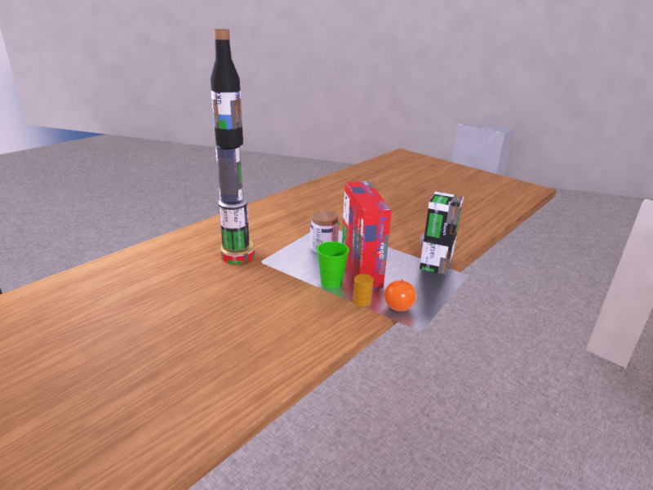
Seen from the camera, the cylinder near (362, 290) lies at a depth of 99.3 cm.
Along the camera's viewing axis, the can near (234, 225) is 110.2 cm out.
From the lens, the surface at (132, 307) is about 99.0 cm away.
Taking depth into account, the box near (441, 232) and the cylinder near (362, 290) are 24.8 cm apart.
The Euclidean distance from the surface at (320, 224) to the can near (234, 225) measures 21.0 cm.
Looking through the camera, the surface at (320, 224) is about 116.7 cm away.
